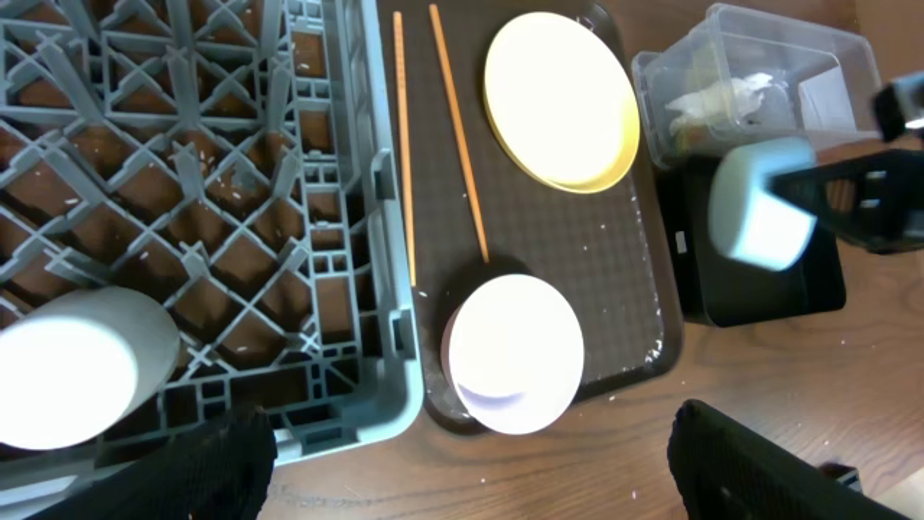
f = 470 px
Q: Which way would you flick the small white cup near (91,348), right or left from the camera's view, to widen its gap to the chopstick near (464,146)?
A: left
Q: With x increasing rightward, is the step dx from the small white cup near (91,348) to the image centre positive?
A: yes
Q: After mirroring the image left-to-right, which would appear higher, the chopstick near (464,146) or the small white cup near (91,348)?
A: the chopstick
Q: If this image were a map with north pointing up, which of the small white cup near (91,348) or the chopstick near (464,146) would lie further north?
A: the chopstick
